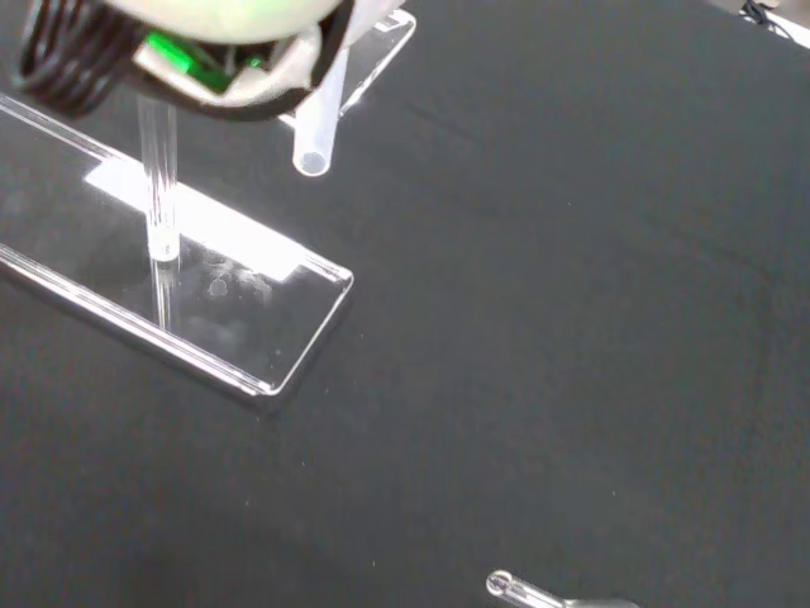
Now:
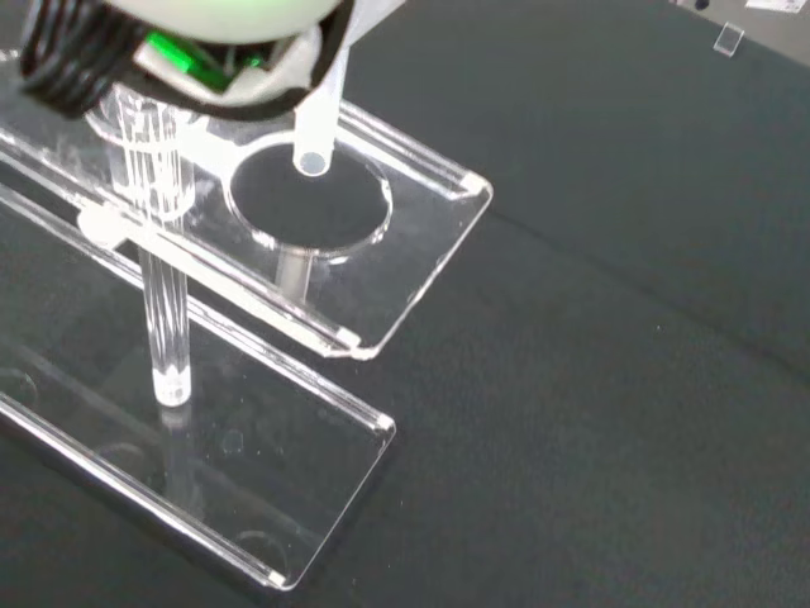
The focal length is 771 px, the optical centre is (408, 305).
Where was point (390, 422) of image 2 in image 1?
[349, 274]
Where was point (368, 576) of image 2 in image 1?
[337, 385]
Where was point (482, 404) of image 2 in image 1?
[425, 262]
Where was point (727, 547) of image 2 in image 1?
[629, 364]
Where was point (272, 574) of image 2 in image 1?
[260, 383]
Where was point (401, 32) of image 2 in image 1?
out of view
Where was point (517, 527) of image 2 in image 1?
[457, 350]
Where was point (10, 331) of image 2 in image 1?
[19, 206]
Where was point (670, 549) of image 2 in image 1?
[582, 365]
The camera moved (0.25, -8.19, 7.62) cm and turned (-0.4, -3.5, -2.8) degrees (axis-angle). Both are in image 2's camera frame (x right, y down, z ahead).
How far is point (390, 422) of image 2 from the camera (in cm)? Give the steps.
In image 1: (349, 274)
Lens distortion: small
Corrected for the turn = (349, 274) rotated by (0.4, 3.5, 2.8) degrees = (398, 267)
Parallax in y = 267 - 422 = -155 px
Pixels from centre = 267 - 305 = -38 px
Depth = (focal length * move down - pixels from centre * move ahead) / parallax = (771 * (-8.19) - (-38) * 7.62) / (-155) = (-6314.49 - (-289.56)) / (-155) = -6024.93 / (-155) = 38.9 cm
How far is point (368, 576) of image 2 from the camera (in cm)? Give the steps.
In image 1: (337, 385)
Lens distortion: small
Corrected for the turn = (337, 385) rotated by (0.4, 3.5, 2.8) degrees = (381, 377)
Parallax in y = 377 - 576 = -199 px
Pixels from centre = 377 - 305 = 72 px
Depth = (focal length * move down - pixels from centre * move ahead) / parallax = (771 * (-8.19) - 72 * 7.62) / (-199) = (-6314.49 - 548.64) / (-199) = -6863.13 / (-199) = 34.5 cm
